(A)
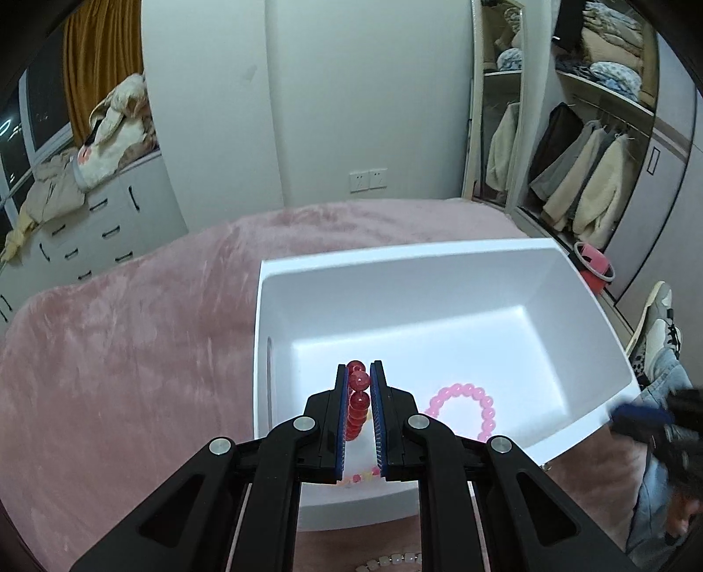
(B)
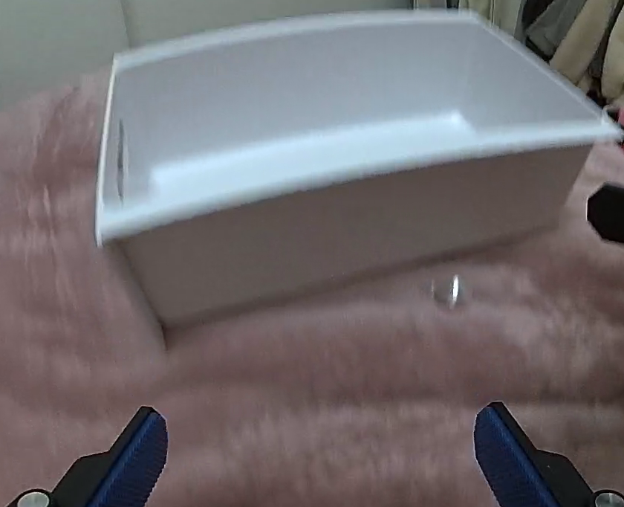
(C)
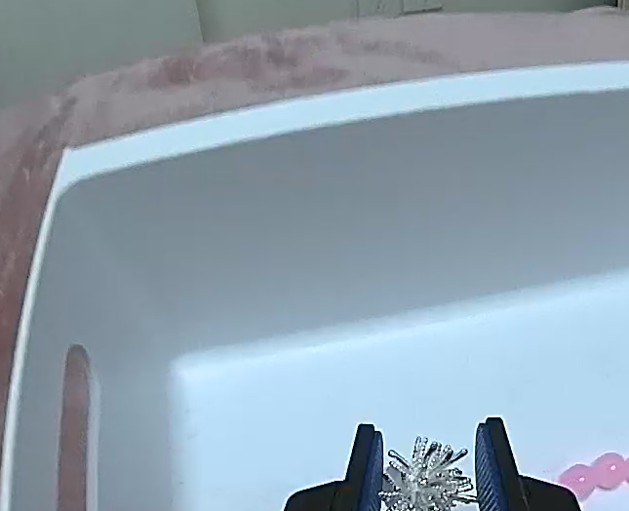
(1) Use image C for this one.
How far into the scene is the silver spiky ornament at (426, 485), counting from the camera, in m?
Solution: Roughly 0.12 m.
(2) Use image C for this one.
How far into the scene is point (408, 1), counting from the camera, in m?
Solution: Roughly 1.08 m.
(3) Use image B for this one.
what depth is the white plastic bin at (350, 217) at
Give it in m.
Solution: Roughly 0.23 m.
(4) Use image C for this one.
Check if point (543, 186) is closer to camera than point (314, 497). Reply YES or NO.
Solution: NO.
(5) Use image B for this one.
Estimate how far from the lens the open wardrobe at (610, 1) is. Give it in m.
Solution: Roughly 1.12 m.
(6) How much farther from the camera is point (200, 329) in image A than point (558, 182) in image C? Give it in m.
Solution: 0.09 m.
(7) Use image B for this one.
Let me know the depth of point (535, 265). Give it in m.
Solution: Roughly 0.28 m.
